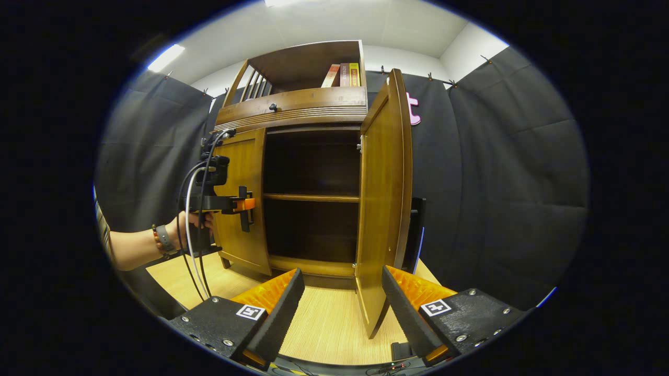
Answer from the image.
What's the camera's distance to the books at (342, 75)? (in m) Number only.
0.573
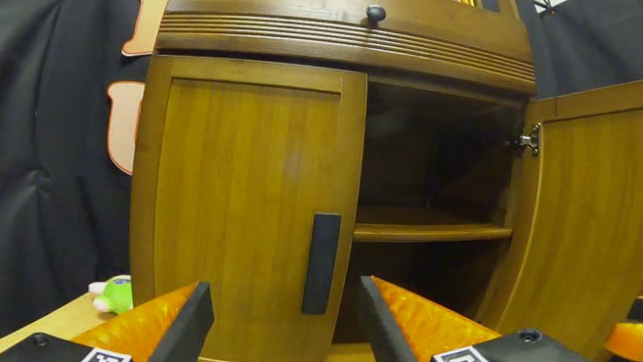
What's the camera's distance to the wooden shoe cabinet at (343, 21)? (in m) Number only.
0.363
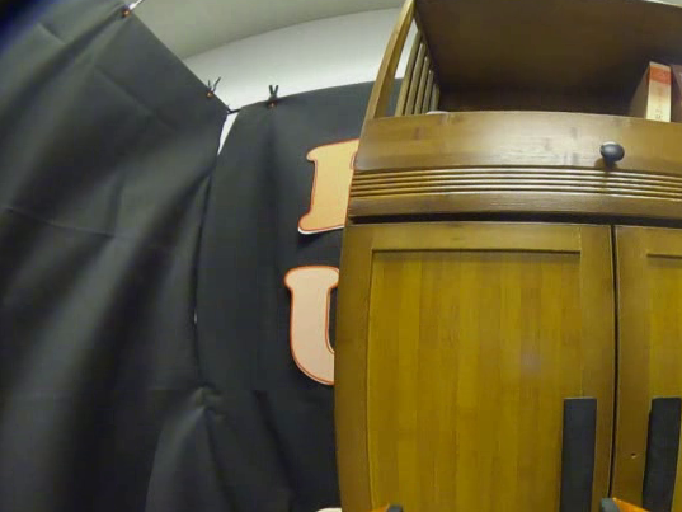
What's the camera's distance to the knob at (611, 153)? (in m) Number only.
0.344
